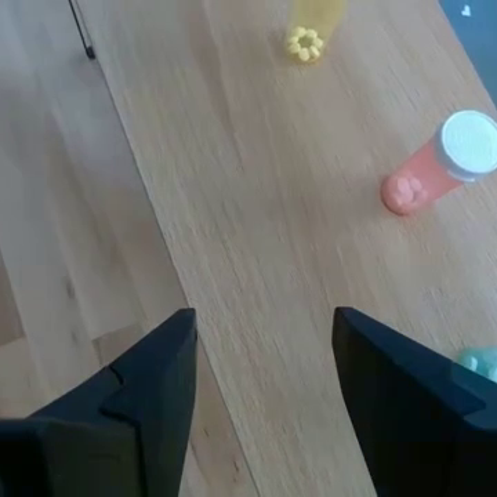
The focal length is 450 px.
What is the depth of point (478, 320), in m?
0.220
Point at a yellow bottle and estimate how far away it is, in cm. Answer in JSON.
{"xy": [314, 20], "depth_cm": 22.1}
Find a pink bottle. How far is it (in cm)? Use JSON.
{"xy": [461, 153], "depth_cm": 16.9}
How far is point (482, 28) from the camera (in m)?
1.503
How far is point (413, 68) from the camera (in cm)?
24.9
